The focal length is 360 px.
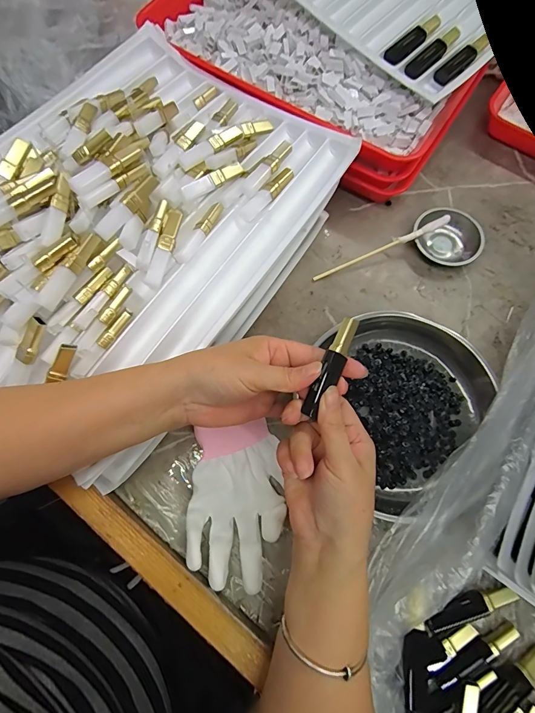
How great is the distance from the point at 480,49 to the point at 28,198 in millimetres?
516

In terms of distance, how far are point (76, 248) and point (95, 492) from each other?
0.728 ft

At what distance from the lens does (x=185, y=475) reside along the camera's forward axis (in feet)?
1.171

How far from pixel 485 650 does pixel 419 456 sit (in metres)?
0.164

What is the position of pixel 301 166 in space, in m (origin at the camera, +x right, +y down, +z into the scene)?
(0.037, -0.203, 0.379)

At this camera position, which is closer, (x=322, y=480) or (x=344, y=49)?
(x=322, y=480)

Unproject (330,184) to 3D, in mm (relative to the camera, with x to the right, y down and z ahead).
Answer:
(65, -178, 368)

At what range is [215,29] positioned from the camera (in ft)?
1.500

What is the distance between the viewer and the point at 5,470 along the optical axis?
251 mm

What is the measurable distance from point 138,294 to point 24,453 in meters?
0.156

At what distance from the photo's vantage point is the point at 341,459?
24.8 cm

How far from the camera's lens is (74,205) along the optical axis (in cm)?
32.6

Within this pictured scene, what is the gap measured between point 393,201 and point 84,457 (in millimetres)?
457

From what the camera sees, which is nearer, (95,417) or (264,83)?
(95,417)

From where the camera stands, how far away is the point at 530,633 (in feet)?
1.021

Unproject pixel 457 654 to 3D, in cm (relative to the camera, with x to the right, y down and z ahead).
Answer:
(16.2, 25.4, 30.3)

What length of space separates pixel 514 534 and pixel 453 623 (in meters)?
0.101

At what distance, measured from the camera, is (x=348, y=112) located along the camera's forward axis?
0.415 metres

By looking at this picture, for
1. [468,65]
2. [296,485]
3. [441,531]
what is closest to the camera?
[296,485]

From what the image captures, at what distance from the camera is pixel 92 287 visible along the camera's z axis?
1.054 ft

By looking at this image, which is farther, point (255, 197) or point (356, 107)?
point (356, 107)

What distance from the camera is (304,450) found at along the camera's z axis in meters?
0.257

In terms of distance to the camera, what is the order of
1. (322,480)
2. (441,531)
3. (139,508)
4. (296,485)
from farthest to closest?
(139,508)
(441,531)
(296,485)
(322,480)
